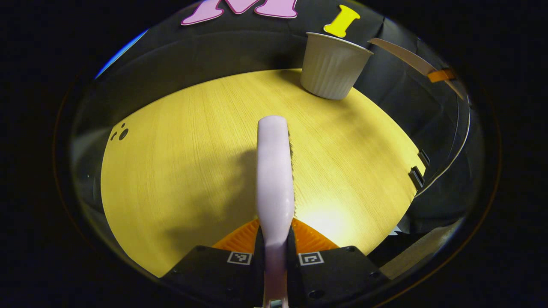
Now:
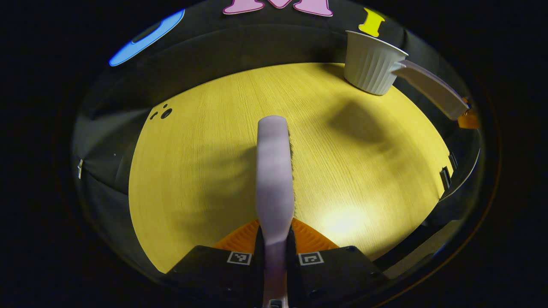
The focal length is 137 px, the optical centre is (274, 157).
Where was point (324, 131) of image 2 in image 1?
hidden
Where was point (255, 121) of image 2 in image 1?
[201, 141]
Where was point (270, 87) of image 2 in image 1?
[219, 102]
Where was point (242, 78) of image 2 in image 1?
[194, 92]
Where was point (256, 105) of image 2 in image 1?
[203, 123]
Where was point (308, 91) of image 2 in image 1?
[257, 103]
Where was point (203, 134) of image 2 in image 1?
[156, 158]
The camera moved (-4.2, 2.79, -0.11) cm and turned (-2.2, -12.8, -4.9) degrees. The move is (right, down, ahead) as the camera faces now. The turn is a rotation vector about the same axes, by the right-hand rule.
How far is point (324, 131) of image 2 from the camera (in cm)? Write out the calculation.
In image 1: hidden, so can't triangulate
Depth by eye ≈ 23.7 cm
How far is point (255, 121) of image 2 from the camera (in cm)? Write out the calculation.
In image 1: (201, 141)
Lens distortion: too large to triangulate
Depth by eye ≈ 25.9 cm
